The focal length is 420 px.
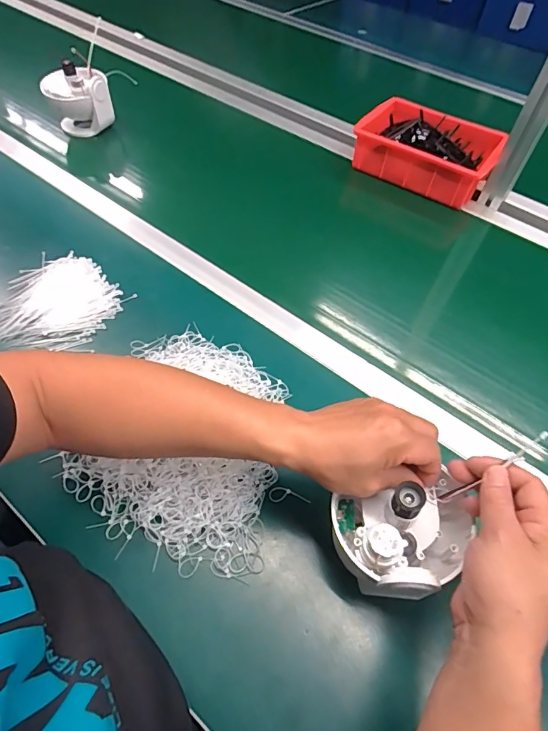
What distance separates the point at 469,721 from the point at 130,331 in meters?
0.51

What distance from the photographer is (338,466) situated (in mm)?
325

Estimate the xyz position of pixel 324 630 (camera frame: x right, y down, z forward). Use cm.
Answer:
(4.5, 23.3, 37.3)

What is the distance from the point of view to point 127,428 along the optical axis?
1.117ft

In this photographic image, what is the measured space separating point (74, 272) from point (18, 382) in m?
0.32

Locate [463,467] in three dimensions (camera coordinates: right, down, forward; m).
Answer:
(0.159, 0.086, 0.356)

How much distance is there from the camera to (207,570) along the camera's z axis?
0.39 meters

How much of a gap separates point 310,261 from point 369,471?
669 mm

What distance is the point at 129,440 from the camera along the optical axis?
1.144ft

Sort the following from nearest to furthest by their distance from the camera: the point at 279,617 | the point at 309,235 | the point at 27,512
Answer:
the point at 279,617
the point at 27,512
the point at 309,235

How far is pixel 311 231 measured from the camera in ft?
2.95

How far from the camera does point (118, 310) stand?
575 millimetres

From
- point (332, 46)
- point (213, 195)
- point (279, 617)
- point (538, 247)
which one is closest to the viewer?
point (279, 617)

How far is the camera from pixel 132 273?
604mm

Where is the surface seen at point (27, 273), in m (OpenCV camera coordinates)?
(-0.349, -0.130, 0.601)

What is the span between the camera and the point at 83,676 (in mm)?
256

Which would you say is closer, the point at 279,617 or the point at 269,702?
the point at 269,702

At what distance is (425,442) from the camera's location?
13.38 inches

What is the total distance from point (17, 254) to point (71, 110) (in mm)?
387

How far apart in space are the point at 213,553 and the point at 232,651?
0.261 feet

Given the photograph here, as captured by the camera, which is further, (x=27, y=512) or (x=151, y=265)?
(x=151, y=265)

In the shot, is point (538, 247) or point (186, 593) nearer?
point (186, 593)

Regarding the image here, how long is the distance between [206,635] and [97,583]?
0.10 m
